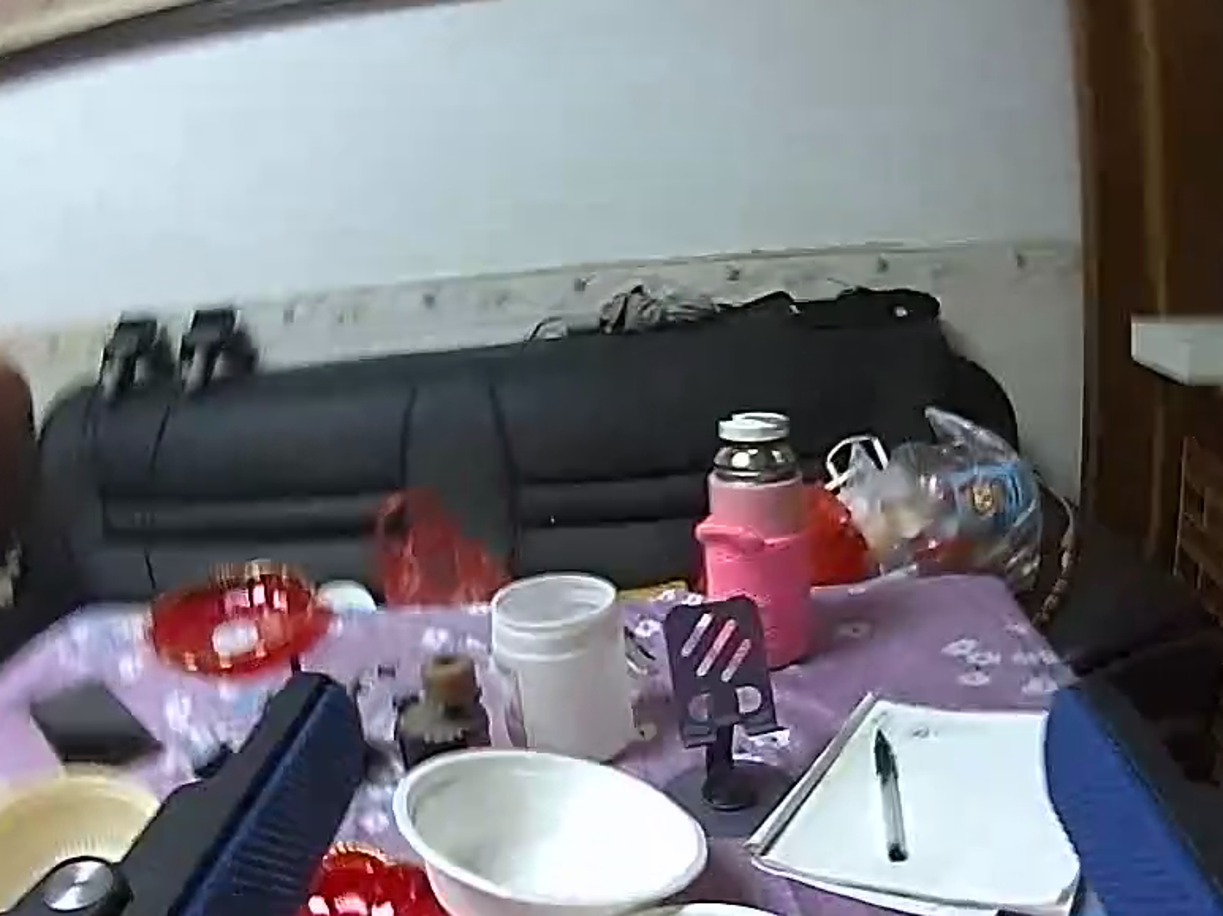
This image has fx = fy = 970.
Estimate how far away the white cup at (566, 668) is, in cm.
59.2
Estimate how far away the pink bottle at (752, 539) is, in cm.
68.6
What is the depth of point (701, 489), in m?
1.631
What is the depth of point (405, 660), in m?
0.727
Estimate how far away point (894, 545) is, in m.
1.315
